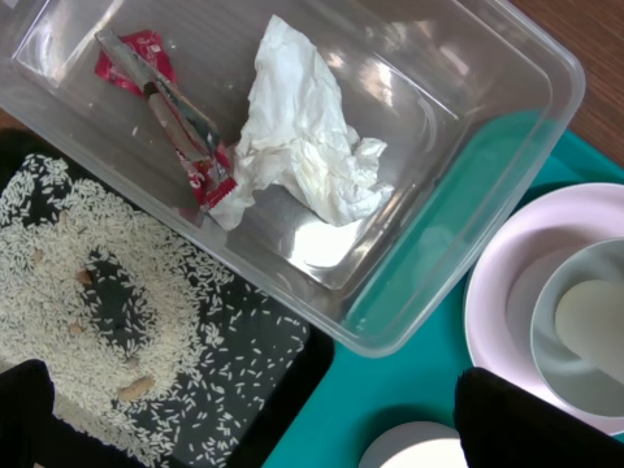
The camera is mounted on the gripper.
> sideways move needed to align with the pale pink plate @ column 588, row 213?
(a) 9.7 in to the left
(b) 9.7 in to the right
b
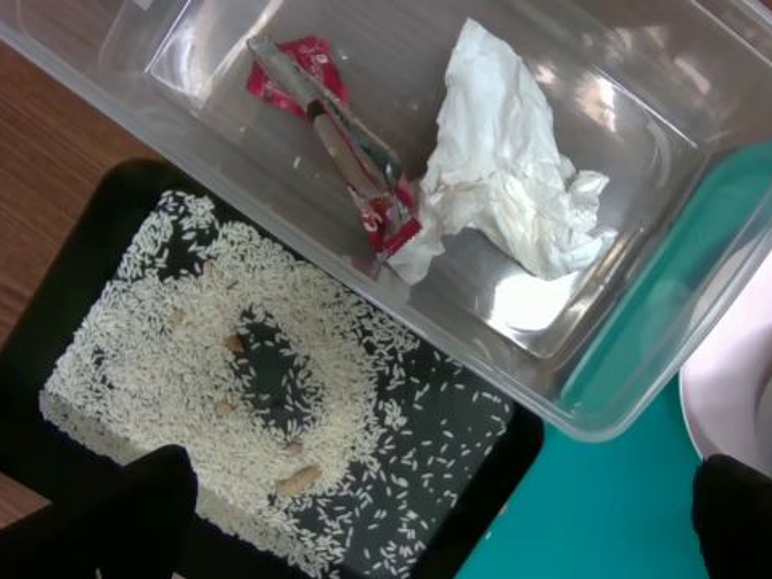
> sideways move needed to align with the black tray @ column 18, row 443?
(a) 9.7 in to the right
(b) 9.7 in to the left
b
